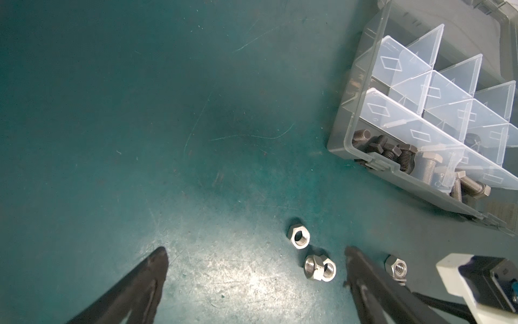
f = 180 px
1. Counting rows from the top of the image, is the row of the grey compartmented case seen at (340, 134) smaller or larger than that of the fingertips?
smaller
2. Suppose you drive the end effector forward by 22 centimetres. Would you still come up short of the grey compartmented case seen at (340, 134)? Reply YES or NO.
NO
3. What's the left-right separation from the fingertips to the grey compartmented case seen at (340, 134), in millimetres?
104 millimetres right
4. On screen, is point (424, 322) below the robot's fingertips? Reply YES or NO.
YES
